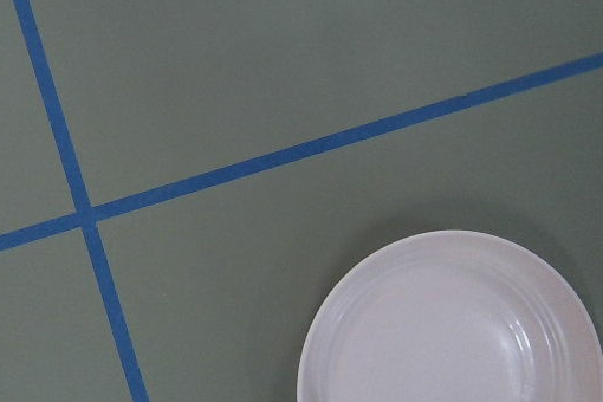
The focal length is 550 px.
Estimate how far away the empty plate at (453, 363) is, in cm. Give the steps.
True size ≈ 19.7 cm
Edge pixels: (302, 352), (601, 352)
Apparent size = 601 − 302 = 299 px
Depth = focal length × true size / apparent size = 550 × 19.7 / 299 = 36.2 cm
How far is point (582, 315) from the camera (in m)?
0.35
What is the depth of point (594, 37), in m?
0.39
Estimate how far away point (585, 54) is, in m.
0.39
